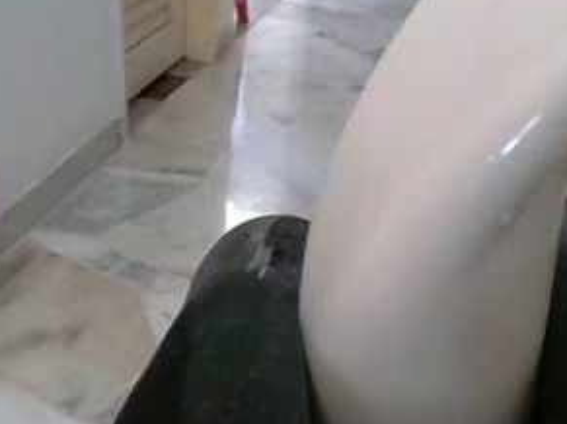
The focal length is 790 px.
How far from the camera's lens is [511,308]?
5.7 centimetres

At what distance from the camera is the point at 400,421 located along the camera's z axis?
61 mm

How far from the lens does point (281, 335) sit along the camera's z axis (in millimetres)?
66

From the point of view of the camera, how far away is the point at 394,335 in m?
0.06

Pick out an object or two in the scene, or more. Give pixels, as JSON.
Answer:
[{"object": "dustpan handle", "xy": [493, 238]}]

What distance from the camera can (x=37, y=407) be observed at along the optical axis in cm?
113.5

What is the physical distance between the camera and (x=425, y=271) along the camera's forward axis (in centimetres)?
5.5
